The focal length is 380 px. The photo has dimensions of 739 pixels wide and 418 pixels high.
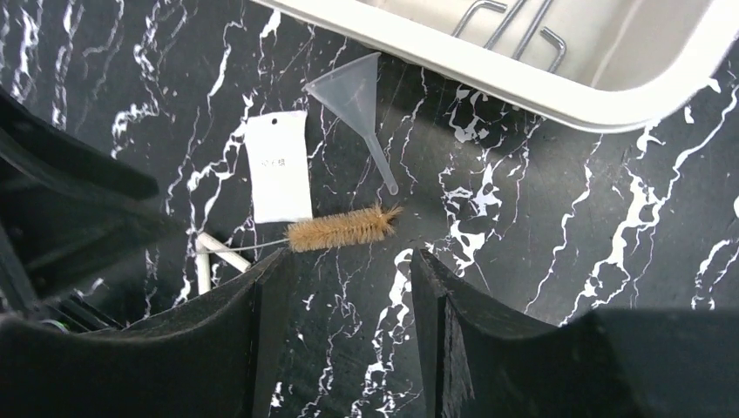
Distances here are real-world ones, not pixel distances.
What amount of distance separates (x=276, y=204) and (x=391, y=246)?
109mm

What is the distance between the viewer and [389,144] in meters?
0.30

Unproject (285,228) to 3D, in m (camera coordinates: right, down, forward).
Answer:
(-0.075, 0.014, 0.337)

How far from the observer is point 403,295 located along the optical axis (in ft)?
1.02

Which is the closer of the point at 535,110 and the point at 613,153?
the point at 535,110

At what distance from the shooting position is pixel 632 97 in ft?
0.43

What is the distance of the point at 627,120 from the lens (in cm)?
13.1

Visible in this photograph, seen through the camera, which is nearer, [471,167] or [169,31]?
[471,167]

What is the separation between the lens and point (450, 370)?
0.08m

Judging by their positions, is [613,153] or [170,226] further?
[613,153]

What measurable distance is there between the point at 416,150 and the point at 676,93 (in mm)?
184

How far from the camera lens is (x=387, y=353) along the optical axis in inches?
12.59

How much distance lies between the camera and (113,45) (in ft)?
1.23

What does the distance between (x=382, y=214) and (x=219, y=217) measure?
0.537ft

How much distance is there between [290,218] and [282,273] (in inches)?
8.26

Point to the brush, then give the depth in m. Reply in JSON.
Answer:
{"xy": [340, 231], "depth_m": 0.303}

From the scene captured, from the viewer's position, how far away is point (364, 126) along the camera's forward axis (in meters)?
0.30

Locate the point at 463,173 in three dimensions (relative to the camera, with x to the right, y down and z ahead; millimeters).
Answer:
(71, -30, 289)
